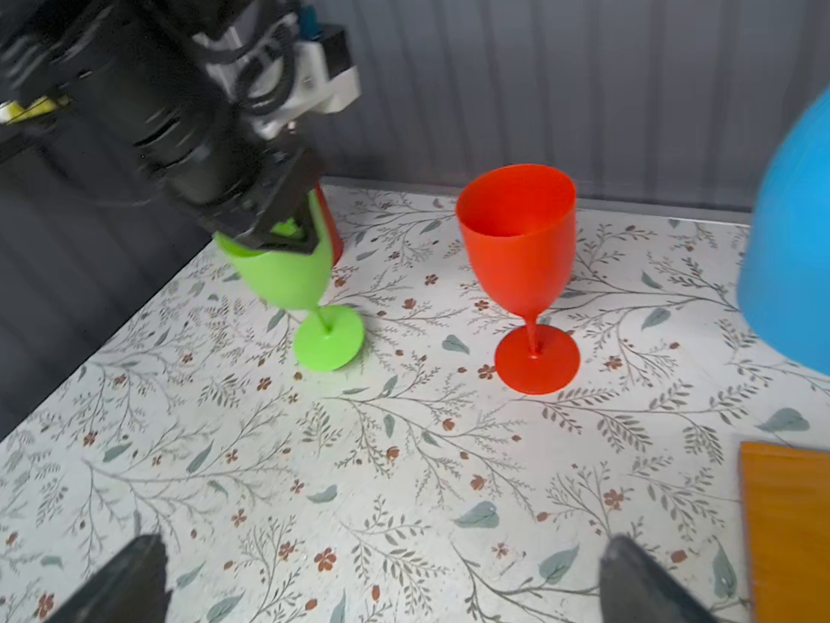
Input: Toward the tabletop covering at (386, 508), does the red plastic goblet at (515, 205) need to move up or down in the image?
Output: down
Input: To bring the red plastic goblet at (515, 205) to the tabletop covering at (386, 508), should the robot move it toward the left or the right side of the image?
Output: left
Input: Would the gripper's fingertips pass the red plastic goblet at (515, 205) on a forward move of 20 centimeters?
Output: No.
